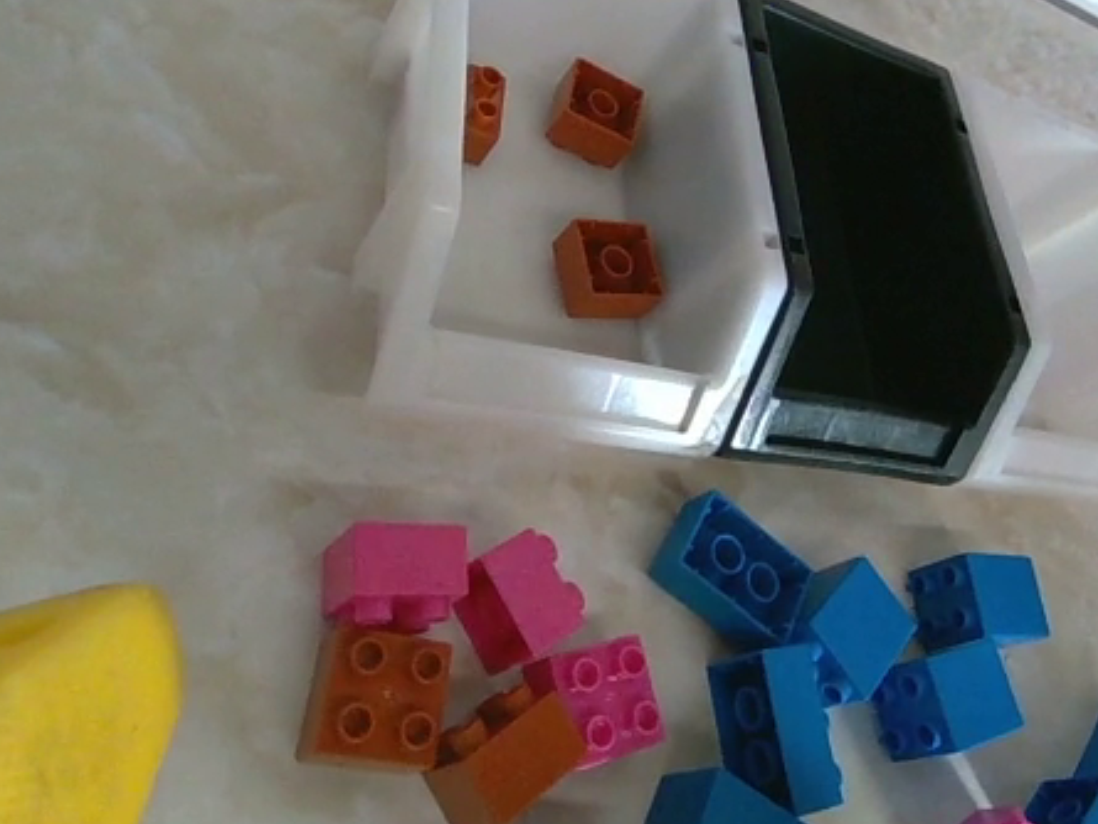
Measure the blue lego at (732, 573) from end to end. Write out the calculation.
Physical size ≈ 5.2 cm
Edges: (673, 526), (794, 623)
Size in the image = √((794 − 673)² + (623 − 526)²) = 155 px
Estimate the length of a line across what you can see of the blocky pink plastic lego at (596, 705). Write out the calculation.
Physical size ≈ 3.2 cm
Edges: (580, 650), (613, 759)
Size in the image = √((613 − 580)² + (759 − 650)²) = 114 px
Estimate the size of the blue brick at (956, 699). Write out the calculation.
Physical size ≈ 5.1 cm
Edges: (878, 722), (1011, 684)
Size in the image = √((1011 − 878)² + (722 − 684)²) = 138 px
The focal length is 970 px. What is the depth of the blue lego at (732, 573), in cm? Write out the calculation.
Distance from the camera = focal length × physical size / size in the image = 970 × 5.2 / 155 = 32.5 cm
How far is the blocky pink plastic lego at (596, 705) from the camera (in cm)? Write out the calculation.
Distance from the camera = focal length × physical size / size in the image = 970 × 3.2 / 114 = 27.2 cm
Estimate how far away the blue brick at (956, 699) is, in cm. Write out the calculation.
Distance from the camera = focal length × physical size / size in the image = 970 × 5.1 / 138 = 35.8 cm
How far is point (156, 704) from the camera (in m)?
0.09
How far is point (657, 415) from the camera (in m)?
0.32
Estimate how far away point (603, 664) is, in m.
0.28
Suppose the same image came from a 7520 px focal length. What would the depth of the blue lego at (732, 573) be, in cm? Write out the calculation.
Distance from the camera = focal length × physical size / size in the image = 7520 × 5.2 / 155 = 252.3 cm
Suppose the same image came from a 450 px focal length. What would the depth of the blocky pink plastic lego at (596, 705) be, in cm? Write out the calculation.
Distance from the camera = focal length × physical size / size in the image = 450 × 3.2 / 114 = 12.6 cm
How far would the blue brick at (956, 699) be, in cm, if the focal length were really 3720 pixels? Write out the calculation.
Distance from the camera = focal length × physical size / size in the image = 3720 × 5.1 / 138 = 137.5 cm
